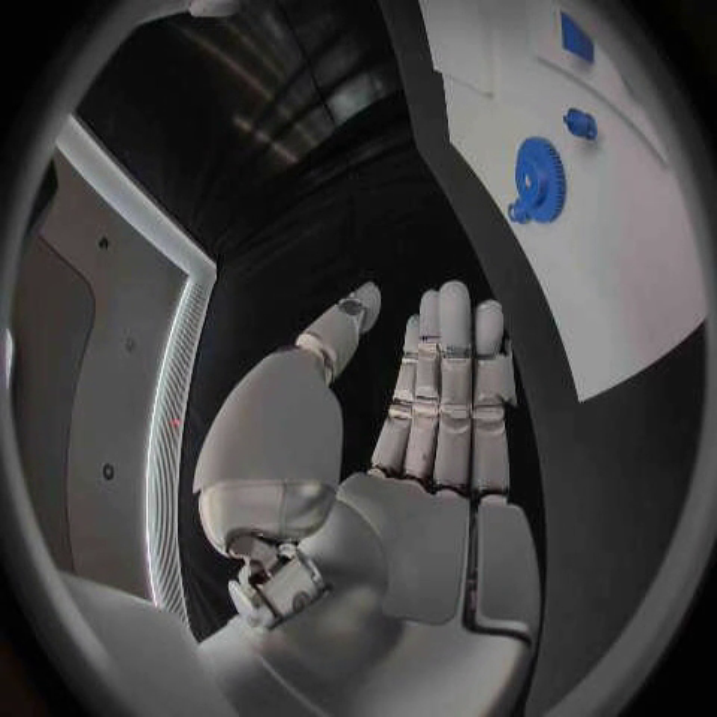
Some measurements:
Is it the surface at (321, 145) or the surface at (233, 224) that's closer to the camera? Return JSON.
=> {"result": "surface at (321, 145)"}
If you measured from the camera, would the surface at (271, 166) or the surface at (205, 281) be closer? Return JSON.
=> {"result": "surface at (271, 166)"}
hey which is further back, the surface at (532, 374) or the surface at (206, 305)
Return JSON.
=> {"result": "surface at (206, 305)"}
